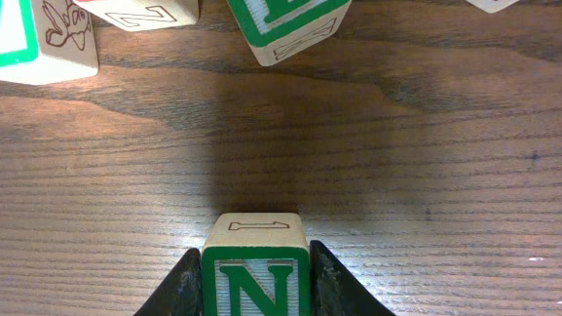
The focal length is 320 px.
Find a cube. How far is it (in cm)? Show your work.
Location: (255, 251)
Endpoints: (203, 274), (309, 274)
Apparent size = 309 - 203 = 106 px
Actual size ~ 2.8 cm
Distance from the camera = focal length * actual size / apparent size = 320 * 2.8 / 106 = 8.5 cm
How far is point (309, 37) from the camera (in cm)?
9.7
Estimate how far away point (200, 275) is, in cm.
8.8
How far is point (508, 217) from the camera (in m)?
0.108
